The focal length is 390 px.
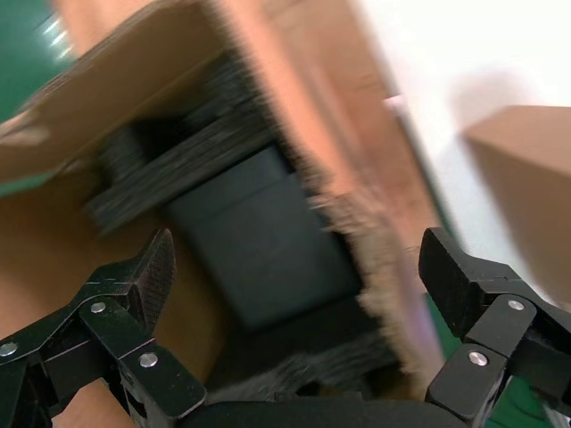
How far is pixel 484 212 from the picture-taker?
0.393 m

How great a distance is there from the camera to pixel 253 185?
44.0 centimetres

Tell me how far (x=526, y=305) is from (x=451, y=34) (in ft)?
1.067

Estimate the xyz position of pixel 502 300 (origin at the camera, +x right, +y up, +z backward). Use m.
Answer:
(0.060, -0.024, -0.110)

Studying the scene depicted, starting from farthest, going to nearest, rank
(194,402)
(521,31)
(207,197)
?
1. (207,197)
2. (521,31)
3. (194,402)

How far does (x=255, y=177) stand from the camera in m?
0.438

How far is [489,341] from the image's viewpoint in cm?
9.3

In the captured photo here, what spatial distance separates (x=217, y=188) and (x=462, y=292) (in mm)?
357

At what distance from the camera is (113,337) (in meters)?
0.091

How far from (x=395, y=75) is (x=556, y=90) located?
0.138 meters

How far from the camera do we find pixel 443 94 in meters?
0.374

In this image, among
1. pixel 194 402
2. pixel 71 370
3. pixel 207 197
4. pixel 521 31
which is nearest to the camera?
pixel 194 402

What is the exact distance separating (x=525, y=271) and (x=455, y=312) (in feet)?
1.049

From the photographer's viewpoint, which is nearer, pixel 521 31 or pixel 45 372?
pixel 45 372

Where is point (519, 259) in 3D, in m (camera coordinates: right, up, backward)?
(0.231, -0.046, -0.394)

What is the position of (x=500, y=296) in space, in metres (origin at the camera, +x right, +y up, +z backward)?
(0.060, -0.023, -0.111)

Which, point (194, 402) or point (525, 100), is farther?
point (525, 100)

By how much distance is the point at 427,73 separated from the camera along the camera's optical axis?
372 mm

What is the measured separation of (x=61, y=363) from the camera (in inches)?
3.72

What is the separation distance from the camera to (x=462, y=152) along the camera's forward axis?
0.384 metres

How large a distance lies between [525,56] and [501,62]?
0.060 feet

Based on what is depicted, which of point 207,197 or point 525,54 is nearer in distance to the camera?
point 525,54

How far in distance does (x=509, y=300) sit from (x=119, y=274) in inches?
4.58
